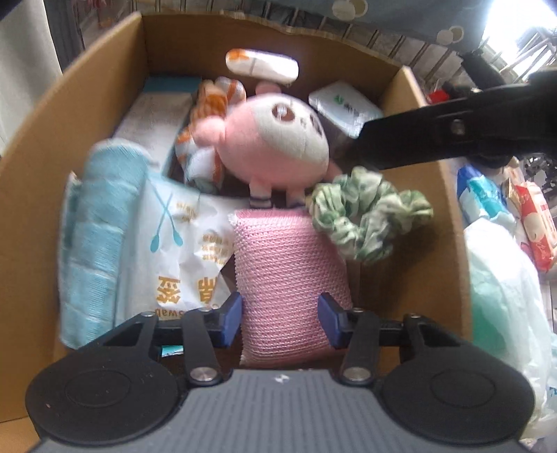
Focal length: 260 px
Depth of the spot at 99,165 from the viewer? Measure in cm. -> About 14.2 cm.
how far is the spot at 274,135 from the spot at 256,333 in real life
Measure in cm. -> About 13.1 cm.
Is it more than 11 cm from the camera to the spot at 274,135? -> Yes.
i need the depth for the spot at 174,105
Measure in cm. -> About 22.8 cm.
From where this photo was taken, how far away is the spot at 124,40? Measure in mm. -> About 155 mm.
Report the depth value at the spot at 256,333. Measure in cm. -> About 14.6 cm.
